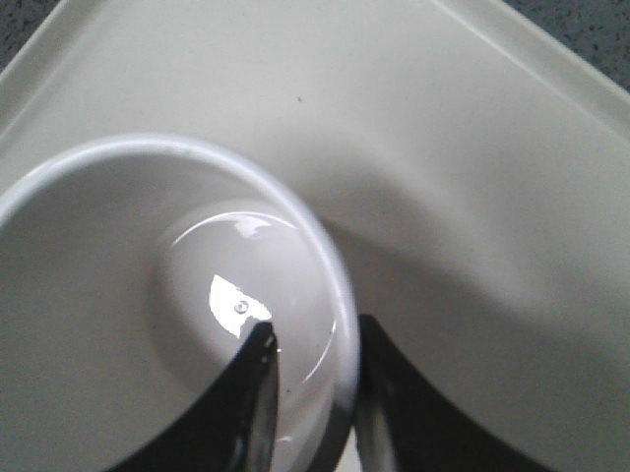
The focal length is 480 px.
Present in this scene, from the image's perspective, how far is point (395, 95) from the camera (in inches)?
7.44

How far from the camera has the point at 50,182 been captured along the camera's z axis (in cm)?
11.2

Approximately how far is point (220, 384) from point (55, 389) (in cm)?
7.8

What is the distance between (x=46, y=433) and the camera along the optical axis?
127 mm

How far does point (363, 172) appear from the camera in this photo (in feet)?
0.620

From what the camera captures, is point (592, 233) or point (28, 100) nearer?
point (592, 233)

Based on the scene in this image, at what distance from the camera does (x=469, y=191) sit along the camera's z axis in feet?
0.600

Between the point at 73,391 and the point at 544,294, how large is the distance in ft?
0.522

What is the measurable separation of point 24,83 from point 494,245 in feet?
0.661

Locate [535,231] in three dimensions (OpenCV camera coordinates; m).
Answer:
(0.082, 0.003, 0.179)

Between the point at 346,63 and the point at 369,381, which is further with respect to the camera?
the point at 346,63

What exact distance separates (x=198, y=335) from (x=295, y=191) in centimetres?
6.7

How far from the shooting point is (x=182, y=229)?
0.179m

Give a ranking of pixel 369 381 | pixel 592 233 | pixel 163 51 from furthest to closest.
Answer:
pixel 163 51 > pixel 592 233 > pixel 369 381

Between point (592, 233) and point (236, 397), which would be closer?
point (236, 397)

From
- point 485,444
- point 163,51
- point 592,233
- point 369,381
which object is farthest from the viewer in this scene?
point 163,51

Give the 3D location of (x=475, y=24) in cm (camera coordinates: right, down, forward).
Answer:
(6.2, -7.6, 18.5)

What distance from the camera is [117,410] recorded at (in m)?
0.152

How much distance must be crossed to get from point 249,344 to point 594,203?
14.2cm

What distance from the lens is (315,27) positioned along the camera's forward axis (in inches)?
7.68

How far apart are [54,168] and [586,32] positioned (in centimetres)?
18.7

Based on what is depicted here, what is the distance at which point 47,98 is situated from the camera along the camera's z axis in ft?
0.682

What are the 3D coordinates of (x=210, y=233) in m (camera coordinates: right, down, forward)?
(-0.038, 0.003, 0.182)
